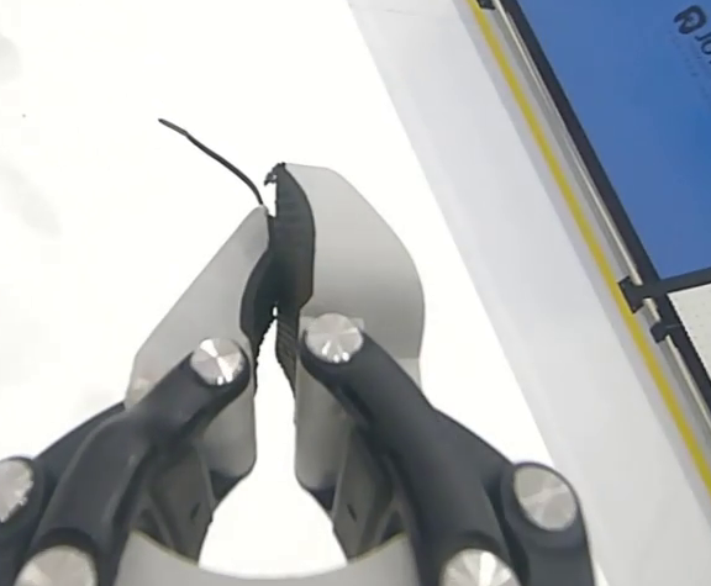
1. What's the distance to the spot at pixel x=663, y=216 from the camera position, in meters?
Around 2.13 m
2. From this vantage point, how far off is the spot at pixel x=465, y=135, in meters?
Around 1.81 m
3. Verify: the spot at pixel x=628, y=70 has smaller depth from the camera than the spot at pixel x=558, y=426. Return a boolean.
False
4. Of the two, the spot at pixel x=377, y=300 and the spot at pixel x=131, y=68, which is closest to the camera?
The spot at pixel x=377, y=300
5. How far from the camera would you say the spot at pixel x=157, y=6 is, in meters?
Around 0.40 m
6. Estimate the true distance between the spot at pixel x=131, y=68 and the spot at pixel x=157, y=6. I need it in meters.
Around 0.07 m
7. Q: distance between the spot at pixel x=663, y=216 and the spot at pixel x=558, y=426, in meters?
Around 0.94 m
